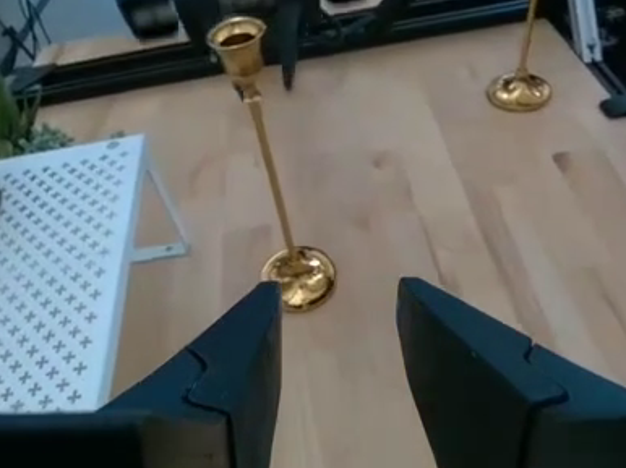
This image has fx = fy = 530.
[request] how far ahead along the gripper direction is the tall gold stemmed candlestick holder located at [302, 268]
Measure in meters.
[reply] 0.304 m
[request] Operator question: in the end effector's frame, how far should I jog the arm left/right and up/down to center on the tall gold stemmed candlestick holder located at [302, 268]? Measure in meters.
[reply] right by 0.002 m; down by 0.147 m
